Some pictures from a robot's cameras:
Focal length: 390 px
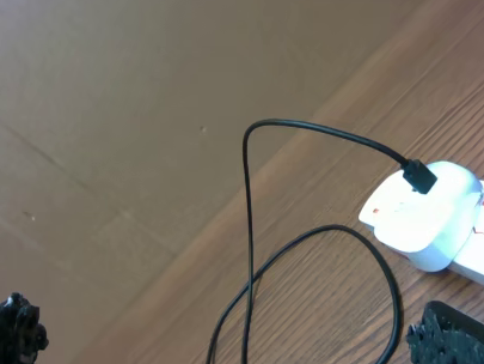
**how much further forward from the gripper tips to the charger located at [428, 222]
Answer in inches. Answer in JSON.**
{"estimate_in": 5.5}

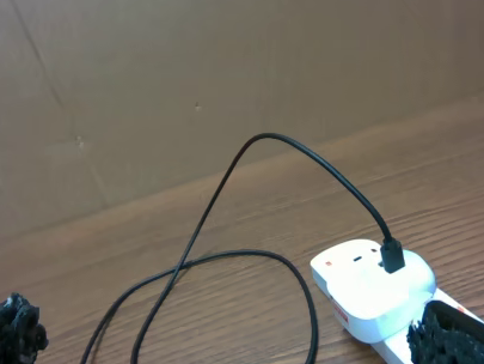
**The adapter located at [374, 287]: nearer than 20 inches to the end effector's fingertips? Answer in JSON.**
{"estimate": true}

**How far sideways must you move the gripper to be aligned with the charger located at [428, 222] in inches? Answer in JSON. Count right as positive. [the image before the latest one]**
{"right_in": 4.8}

